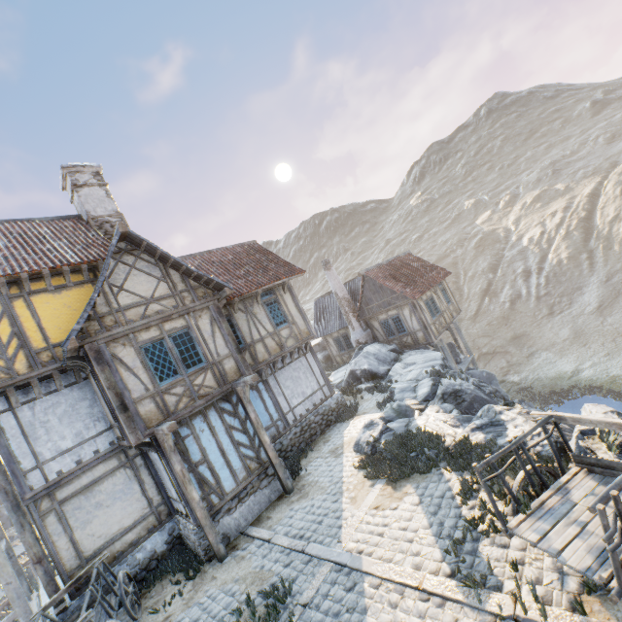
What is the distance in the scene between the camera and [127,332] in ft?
30.0

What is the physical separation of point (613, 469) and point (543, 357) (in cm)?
3114

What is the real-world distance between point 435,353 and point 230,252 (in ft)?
40.1

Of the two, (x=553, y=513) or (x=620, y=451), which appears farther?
(x=620, y=451)

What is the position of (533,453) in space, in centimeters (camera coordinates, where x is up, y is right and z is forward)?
(-317, 495, 693)

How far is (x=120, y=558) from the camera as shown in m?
9.21

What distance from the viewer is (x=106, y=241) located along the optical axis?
1185cm

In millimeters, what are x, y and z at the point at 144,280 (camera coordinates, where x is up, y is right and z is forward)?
(981, -5338, 9961)

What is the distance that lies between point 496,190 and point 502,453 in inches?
3157

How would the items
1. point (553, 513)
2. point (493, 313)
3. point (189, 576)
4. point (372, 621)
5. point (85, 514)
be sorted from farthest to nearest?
1. point (493, 313)
2. point (85, 514)
3. point (189, 576)
4. point (372, 621)
5. point (553, 513)

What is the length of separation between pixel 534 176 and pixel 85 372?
249 ft

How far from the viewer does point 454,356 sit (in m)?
23.1

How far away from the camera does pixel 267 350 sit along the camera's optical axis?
43.1 feet

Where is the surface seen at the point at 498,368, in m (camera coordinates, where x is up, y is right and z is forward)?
(-5.94, 19.20, 31.92)

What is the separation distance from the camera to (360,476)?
367 inches

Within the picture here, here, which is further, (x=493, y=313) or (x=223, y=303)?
(x=493, y=313)

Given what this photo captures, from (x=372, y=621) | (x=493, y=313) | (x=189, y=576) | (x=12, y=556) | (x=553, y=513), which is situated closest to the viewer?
(x=553, y=513)

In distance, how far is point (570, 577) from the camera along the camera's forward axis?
4410 mm

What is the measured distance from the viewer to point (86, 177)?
42.3 feet

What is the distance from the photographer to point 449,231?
6731 cm

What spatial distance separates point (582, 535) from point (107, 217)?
16380 mm

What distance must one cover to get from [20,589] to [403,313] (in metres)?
19.4
